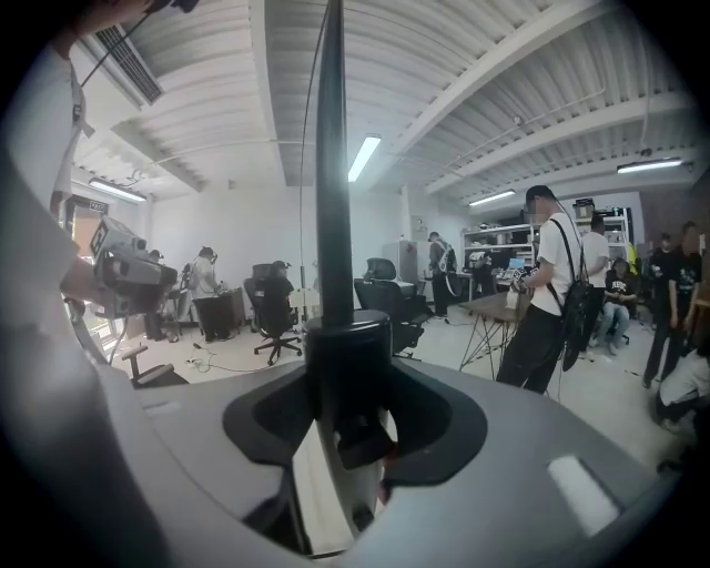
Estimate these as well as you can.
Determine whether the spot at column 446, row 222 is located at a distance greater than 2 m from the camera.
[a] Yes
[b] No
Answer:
a
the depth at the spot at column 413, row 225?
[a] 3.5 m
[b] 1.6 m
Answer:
a
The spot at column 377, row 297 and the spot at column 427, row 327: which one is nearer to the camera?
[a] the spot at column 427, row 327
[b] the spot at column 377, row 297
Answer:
b
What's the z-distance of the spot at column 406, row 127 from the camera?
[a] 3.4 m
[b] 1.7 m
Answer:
b
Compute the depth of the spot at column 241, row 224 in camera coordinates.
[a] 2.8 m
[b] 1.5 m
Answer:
a
